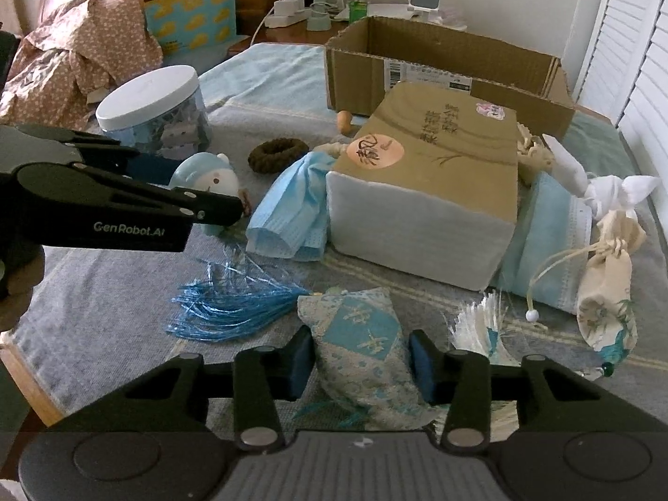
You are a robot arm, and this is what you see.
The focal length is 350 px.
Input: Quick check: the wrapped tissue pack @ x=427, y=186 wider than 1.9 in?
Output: Yep.
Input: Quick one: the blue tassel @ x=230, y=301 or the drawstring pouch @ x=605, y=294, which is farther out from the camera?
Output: The blue tassel.
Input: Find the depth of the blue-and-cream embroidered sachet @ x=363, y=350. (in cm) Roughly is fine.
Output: 13 cm.
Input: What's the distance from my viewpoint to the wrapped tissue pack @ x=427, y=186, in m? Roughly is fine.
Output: 0.16 m.
